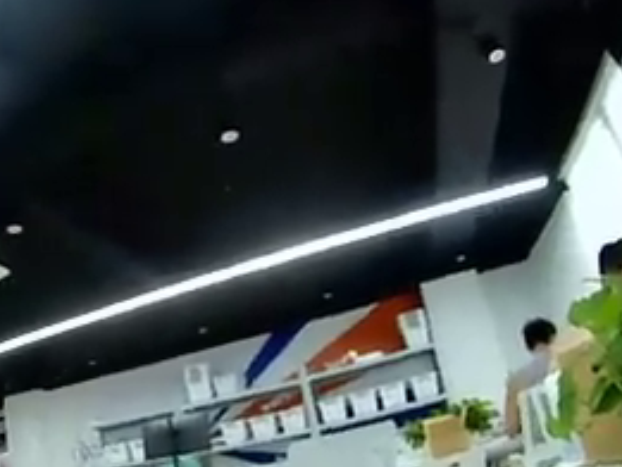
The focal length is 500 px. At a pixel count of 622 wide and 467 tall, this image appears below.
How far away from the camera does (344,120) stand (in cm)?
305.6

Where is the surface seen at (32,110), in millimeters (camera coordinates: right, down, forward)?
(-1369, -686, 2235)

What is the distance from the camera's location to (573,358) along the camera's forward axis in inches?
32.18

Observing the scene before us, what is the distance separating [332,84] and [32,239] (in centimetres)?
224.7

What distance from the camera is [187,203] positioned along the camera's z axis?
3350 millimetres

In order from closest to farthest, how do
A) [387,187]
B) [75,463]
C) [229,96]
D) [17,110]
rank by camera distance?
[17,110] → [229,96] → [387,187] → [75,463]

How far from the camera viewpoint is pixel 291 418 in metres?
5.048

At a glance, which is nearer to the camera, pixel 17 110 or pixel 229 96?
pixel 17 110

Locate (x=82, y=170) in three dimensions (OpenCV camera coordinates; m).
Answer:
(-1.323, -0.413, 2.746)

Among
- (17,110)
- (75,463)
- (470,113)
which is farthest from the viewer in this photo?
(75,463)

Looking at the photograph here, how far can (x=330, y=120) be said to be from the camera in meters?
3.030

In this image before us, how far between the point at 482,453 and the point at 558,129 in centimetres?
251.2

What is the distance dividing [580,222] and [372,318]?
251.5cm

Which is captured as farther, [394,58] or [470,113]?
[470,113]

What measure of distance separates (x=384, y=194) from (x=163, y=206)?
1.676 meters

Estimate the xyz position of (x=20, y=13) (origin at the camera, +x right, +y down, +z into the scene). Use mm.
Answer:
(-1167, -1019, 1761)

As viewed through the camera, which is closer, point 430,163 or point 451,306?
point 430,163

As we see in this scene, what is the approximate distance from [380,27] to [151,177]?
1.631 metres

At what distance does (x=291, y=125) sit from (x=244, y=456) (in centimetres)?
369.6

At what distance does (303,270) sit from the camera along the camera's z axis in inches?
187.39

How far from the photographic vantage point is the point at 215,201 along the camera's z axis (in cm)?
342.2

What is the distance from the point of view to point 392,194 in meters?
3.923

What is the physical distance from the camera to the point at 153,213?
3317 millimetres
